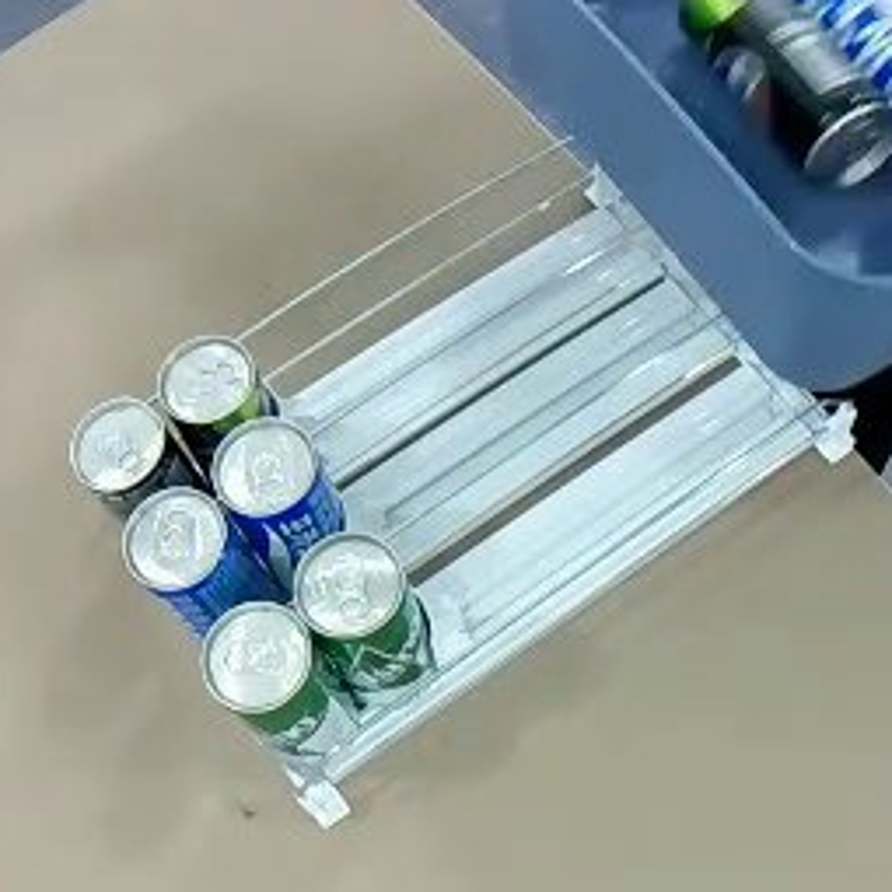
Would the black can seen at [774, 54] have a smaller row number than the green can seen at [362, 606] in an image array where row 0 is the top?
=> yes
If the green can seen at [362, 606] were pulled directly toward the black can seen at [774, 54], would it move to the left or right in the image?
=> right
Pushing the green can seen at [362, 606] in a straight line until it touches the black can seen at [774, 54]: which way does the green can seen at [362, 606] travel in the camera's view, left or right?
=> right
